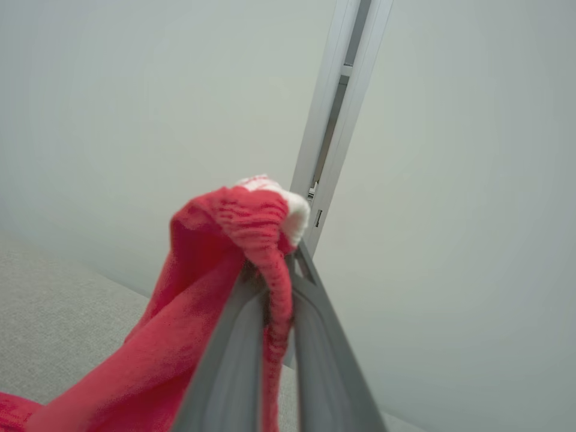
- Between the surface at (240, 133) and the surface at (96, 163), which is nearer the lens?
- The surface at (240, 133), by the look of it.
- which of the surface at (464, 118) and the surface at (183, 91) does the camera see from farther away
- I think the surface at (183, 91).
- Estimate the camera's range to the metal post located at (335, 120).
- Its depth is about 21.2 inches.
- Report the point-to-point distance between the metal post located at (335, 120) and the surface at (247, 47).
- I'd say 8.5 inches.
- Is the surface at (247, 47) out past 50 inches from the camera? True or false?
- False.
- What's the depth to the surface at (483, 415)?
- That's 22.2 inches.
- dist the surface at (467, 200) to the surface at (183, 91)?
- Straight line: 22.2 inches.
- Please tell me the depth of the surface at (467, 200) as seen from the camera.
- 19.7 inches or so.
